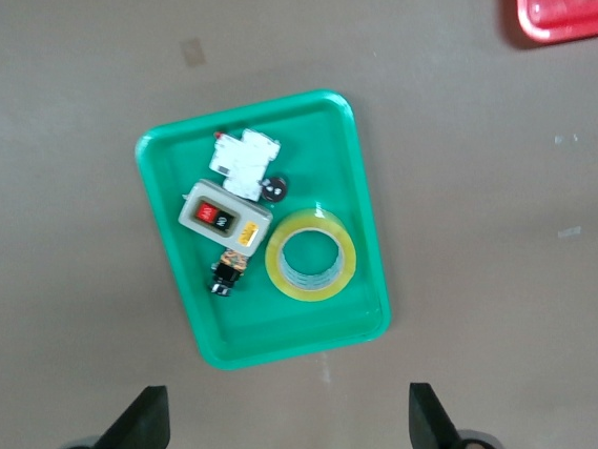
Say the depth of the tape at pixel (312, 256).
55.3cm.
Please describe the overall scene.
A green tray rests on a plain greyish-brown surface and holds a roll of yellow tape, a grey device with a red and black switch, a white component and some small dark parts. Part of a red object appears in the upper right corner. Two dark gripper fingers are visible at the bottom edge.
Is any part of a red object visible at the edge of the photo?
Yes, part of a red object is visible in the upper right corner.
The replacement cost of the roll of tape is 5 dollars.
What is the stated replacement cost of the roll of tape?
The stated replacement cost is 5 dollars.
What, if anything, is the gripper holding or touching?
Nothing
Give me the depth of the spot at (494, 281).
55.7cm.
